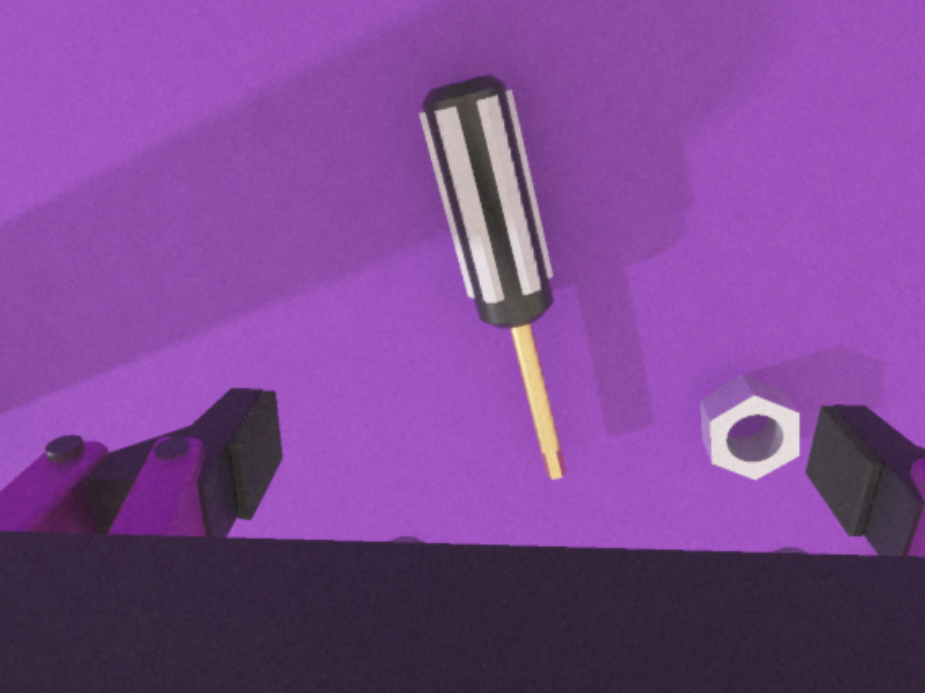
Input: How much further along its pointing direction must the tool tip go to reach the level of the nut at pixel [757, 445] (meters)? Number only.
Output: 0.079
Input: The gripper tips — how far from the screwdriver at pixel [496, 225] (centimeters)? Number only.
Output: 7.1
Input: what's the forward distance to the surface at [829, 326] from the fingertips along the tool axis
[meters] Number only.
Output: 0.085
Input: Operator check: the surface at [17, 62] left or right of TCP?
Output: left
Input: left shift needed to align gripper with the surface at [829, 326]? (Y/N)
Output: N.
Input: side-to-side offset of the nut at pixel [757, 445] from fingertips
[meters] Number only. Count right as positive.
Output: +0.073
